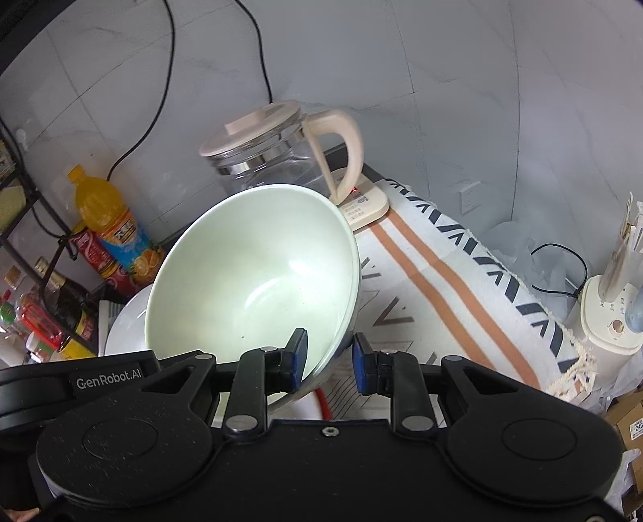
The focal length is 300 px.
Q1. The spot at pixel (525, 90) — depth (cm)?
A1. I'd say 58.5 cm.

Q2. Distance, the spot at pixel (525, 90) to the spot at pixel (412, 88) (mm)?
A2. Roughly 383 mm.

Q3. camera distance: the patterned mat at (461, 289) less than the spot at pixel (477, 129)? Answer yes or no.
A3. Yes.

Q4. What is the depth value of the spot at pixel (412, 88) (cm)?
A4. Its depth is about 52.5 cm.

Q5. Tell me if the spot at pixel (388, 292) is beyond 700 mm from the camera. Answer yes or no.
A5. No.

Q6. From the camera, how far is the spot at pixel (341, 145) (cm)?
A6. Roughly 54.7 cm from the viewpoint.

